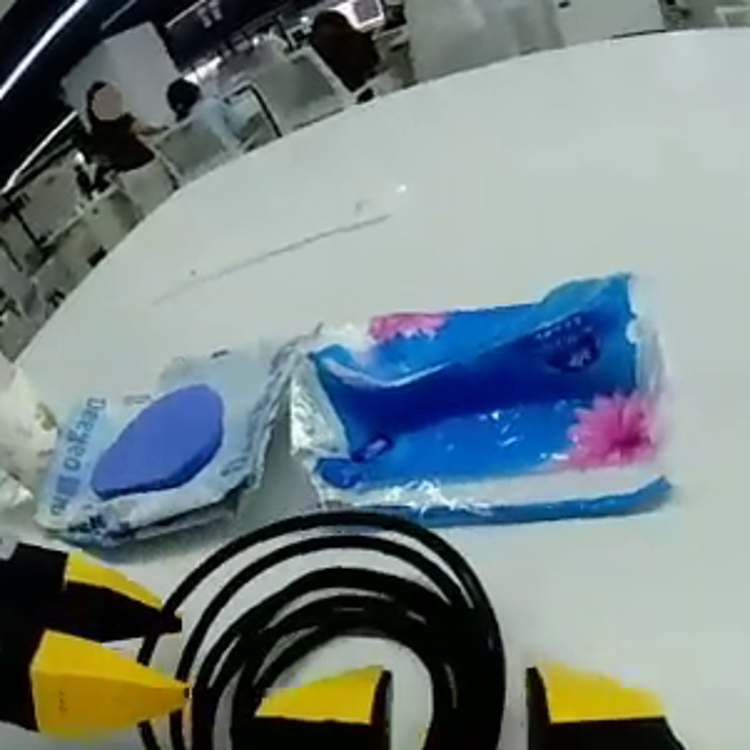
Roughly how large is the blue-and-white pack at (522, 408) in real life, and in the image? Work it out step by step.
True span ≈ 13.7 cm
Endpoints: (296, 441), (661, 388)
Span in the image = √((661 − 296)² + (441 − 388)²) = 369 px
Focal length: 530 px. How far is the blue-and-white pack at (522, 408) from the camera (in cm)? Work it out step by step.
Depth = focal length × true span / span in the image = 530 × 13.7 / 369 = 19.7 cm
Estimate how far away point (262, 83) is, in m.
2.258
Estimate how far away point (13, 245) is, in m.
3.410
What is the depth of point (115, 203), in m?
3.250
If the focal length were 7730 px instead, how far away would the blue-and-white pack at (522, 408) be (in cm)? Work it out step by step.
Depth = focal length × true span / span in the image = 7730 × 13.7 / 369 = 287.0 cm
